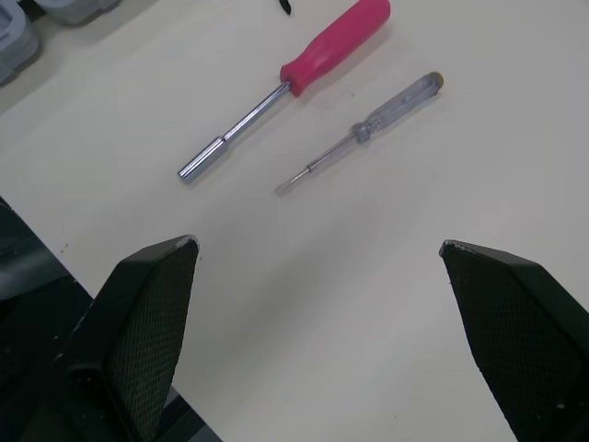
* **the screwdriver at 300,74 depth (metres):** 0.215
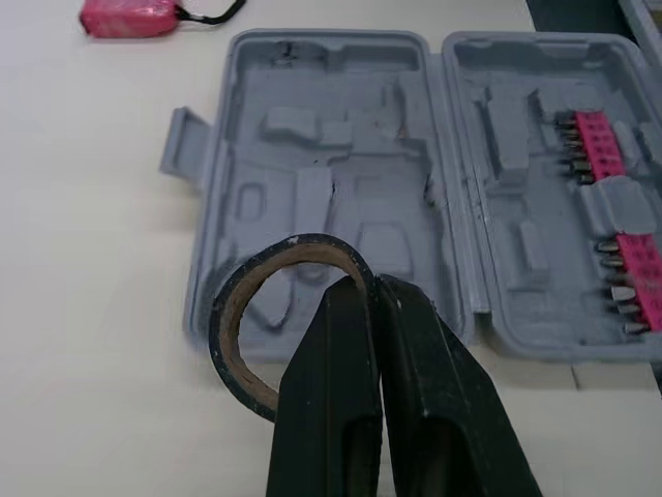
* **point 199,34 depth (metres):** 0.280
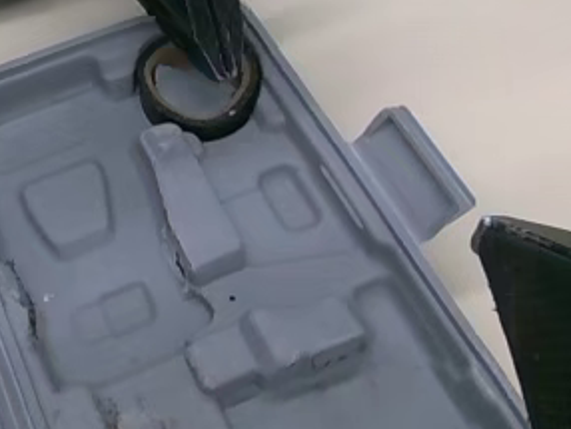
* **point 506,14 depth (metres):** 0.318
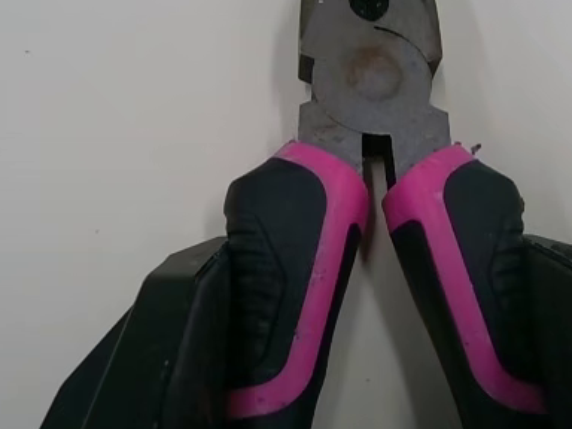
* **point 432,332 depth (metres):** 0.085
